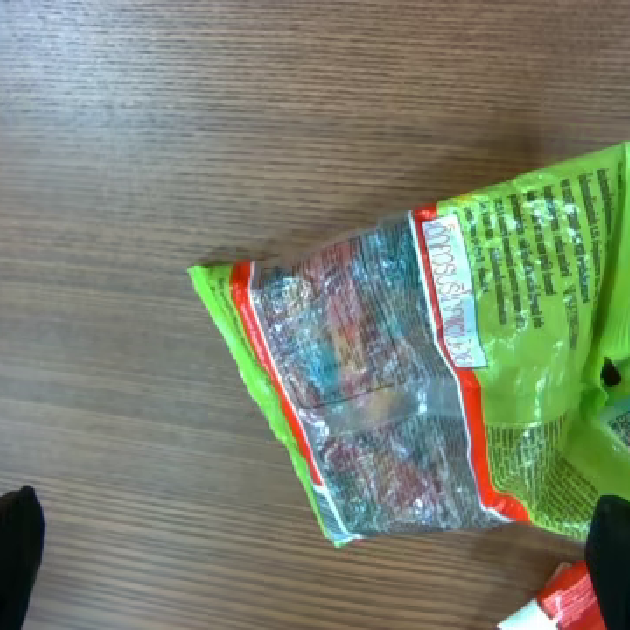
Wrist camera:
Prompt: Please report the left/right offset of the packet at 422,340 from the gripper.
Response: The left/right displacement of the packet at 422,340 relative to the tool tip is 35 mm right.

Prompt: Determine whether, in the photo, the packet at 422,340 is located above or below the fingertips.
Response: The packet at 422,340 appears above the fingertips in the photo.

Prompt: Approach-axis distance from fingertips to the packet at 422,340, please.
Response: The forward distance from the fingertips along the gripper's axis to the packet at 422,340 is 95 mm.

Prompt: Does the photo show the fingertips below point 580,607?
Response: No.

